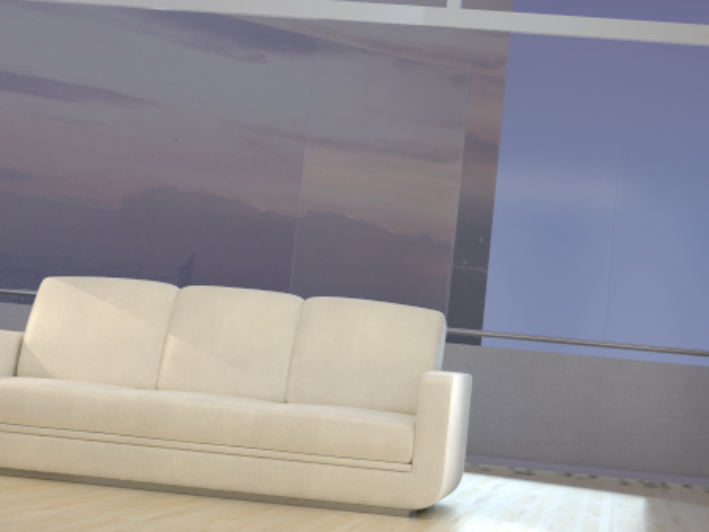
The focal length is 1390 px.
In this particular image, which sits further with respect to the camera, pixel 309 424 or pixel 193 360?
pixel 193 360

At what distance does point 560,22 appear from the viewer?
864 cm

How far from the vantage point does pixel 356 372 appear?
6.06 meters

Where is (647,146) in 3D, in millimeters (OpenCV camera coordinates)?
(1814, -739, 8496)

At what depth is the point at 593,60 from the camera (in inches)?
339

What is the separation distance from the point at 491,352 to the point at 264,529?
13.3 feet

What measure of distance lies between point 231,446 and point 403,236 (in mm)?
3380

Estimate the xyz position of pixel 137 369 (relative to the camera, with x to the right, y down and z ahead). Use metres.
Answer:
(-0.94, 0.45, 6.24)

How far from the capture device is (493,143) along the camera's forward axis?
868 centimetres

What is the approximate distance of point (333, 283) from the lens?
8.79 m

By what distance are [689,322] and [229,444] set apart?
3775 mm

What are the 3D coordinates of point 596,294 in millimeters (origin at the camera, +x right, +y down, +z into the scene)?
(1490, 175, 8477)

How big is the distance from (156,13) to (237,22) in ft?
2.90

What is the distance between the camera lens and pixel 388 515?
5.44 metres

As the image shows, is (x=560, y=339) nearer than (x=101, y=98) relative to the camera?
Yes

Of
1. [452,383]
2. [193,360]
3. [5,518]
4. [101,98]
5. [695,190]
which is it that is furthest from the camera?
[101,98]

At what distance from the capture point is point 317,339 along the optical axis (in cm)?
615

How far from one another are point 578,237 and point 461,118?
105 centimetres

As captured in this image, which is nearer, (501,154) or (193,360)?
(193,360)

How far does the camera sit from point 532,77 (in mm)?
8668

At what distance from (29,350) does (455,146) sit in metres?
3.34

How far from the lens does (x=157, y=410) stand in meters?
5.62

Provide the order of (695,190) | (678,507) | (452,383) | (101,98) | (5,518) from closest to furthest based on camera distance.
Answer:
(5,518)
(452,383)
(678,507)
(695,190)
(101,98)
